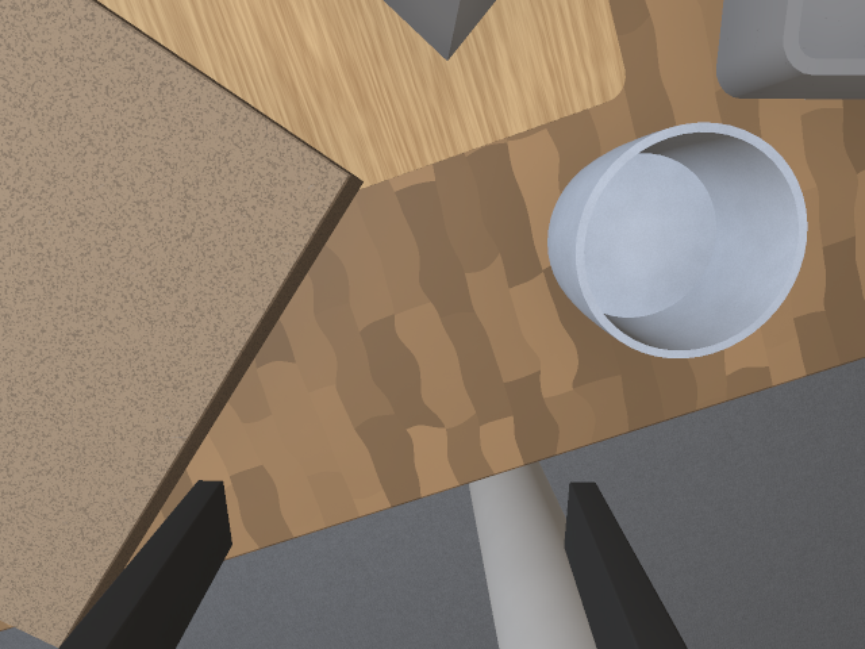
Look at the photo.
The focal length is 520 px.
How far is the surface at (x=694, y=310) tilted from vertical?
about 4 deg
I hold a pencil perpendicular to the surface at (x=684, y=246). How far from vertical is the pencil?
about 0 deg
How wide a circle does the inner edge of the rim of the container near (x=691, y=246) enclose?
about 0.080 metres
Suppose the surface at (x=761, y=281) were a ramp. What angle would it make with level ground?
about 89 deg
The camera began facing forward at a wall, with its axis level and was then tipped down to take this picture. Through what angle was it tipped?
about 77 deg
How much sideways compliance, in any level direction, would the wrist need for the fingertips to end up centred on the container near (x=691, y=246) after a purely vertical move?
about 0.119 metres
